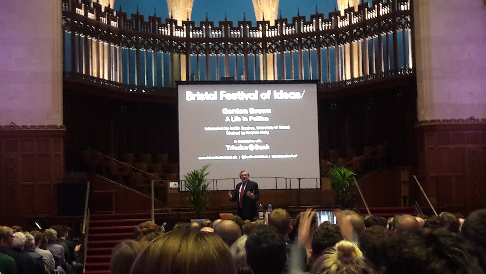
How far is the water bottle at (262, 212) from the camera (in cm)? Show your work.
Endpoints: (261, 203), (261, 218)
Physical size ≈ 28.6 cm
Size in pixels = 218 − 203 = 15 px
Focal length ≈ 610 px
Depth = focal length × physical size / size in pixels = 610 × 28.6 / 15 = 1163.1 cm
